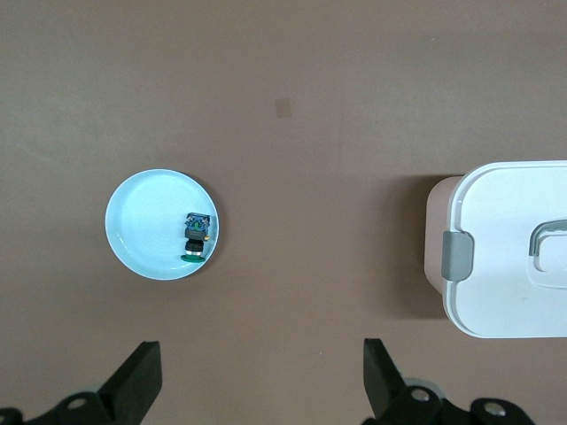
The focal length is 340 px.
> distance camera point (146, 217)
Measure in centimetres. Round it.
Somewhere near 58 cm.
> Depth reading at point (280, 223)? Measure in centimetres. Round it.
About 58 cm.
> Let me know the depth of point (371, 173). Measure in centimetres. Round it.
Looks like 58 cm.
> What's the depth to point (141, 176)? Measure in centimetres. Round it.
That's 56 cm.
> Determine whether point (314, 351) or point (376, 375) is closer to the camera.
Should be point (376, 375).
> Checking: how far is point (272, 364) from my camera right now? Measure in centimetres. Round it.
I'd estimate 62 cm.
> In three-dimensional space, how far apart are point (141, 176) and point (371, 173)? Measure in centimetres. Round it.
38 cm or so.
